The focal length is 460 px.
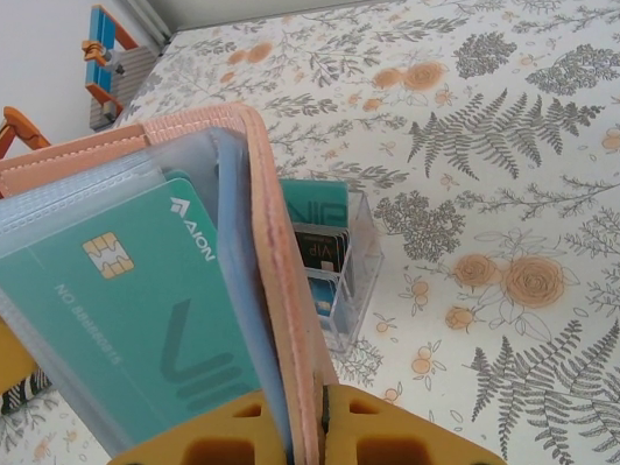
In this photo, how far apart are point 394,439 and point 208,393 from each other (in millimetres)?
69

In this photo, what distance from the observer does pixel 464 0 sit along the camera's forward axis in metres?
0.51

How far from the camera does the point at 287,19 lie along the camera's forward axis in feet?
2.16

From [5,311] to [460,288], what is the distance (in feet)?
0.99

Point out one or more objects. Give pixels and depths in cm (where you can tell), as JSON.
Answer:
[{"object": "clear stand", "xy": [339, 265]}, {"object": "teal credit card", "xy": [127, 305], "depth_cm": 11.4}]

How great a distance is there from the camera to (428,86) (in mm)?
468

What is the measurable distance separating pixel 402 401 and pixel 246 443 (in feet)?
0.91

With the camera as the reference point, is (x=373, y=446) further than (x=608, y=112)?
No

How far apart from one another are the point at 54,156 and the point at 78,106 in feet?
2.43

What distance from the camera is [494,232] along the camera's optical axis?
0.36 m

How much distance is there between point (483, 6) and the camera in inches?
19.44

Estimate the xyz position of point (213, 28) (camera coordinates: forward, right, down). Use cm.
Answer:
(74.4, -15.5, -32.8)

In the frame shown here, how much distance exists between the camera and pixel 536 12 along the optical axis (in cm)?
45.7

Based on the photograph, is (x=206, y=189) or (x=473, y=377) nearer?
(x=206, y=189)

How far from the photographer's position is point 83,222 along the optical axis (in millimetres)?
106

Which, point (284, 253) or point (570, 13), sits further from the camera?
point (570, 13)

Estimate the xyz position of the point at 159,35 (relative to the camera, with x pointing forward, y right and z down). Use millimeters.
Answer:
(851, -279, -364)

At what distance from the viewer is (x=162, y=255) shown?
11.2 centimetres
